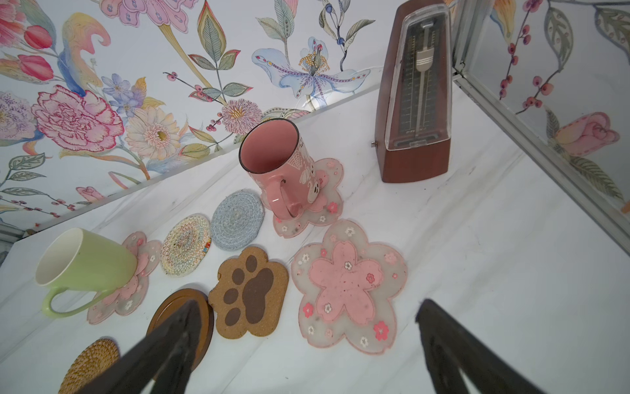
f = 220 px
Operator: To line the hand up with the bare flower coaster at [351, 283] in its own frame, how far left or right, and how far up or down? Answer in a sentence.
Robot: It's 62 millimetres to the right and 147 millimetres down in the gripper's frame.
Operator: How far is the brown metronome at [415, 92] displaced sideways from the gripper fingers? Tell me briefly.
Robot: Approximately 124 millimetres to the right.
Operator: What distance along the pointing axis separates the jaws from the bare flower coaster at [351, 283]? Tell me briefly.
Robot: Around 142 millimetres to go.
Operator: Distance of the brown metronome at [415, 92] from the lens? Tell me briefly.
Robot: 244 millimetres, roughly.
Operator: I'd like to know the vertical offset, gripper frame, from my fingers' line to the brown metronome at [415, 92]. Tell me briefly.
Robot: It's 65 millimetres up.
